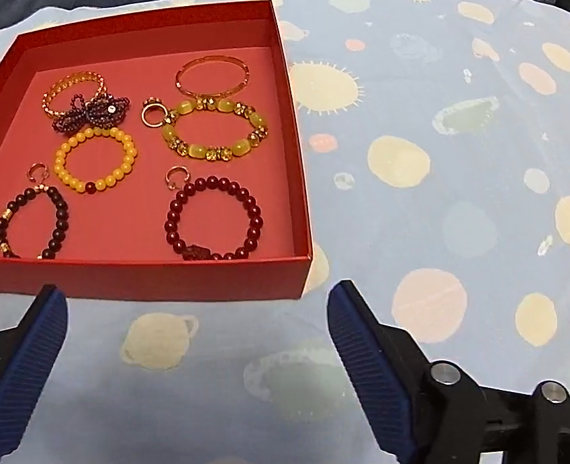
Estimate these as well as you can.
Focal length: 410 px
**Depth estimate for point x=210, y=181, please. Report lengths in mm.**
266mm

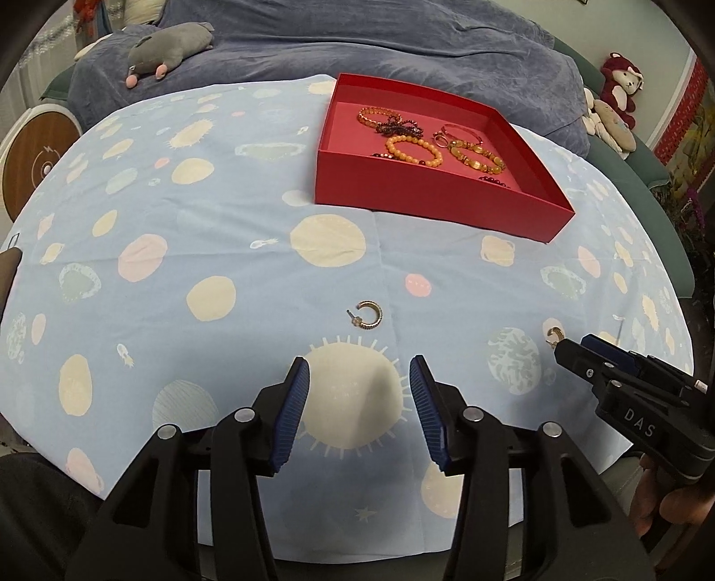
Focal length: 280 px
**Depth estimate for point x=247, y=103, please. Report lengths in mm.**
310mm

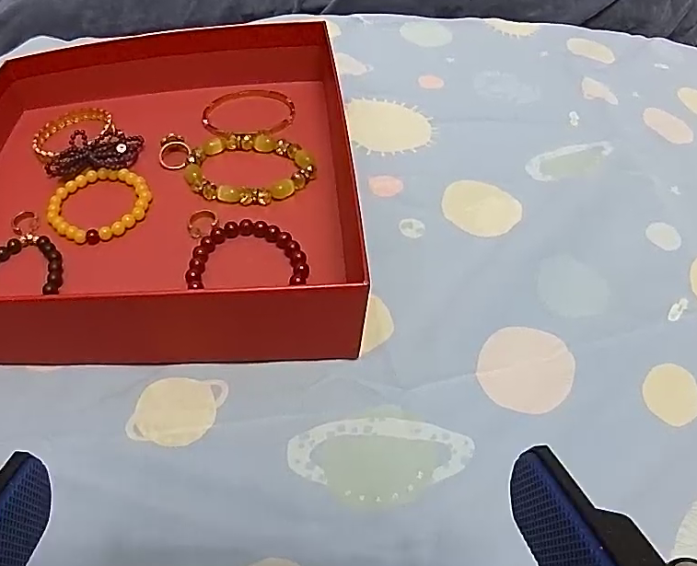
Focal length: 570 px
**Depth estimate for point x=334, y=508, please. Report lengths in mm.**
205mm

